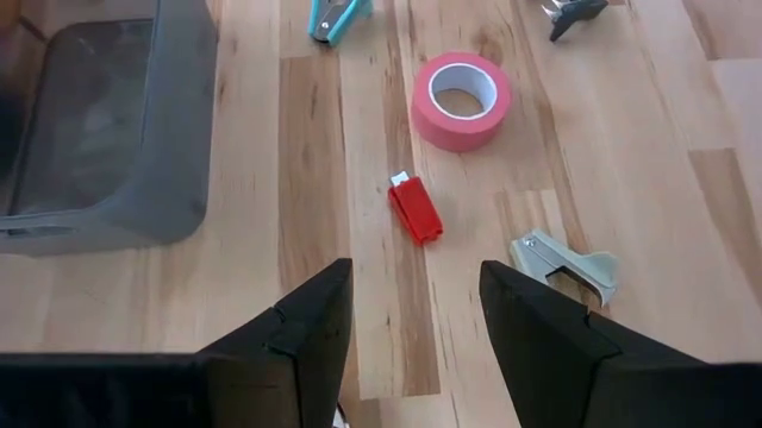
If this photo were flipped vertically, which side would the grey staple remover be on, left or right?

Right.

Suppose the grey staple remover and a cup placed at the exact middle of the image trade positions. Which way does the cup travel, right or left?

Right.

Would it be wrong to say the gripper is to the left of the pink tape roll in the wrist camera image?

No.

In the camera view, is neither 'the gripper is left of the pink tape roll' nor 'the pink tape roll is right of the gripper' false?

Yes.

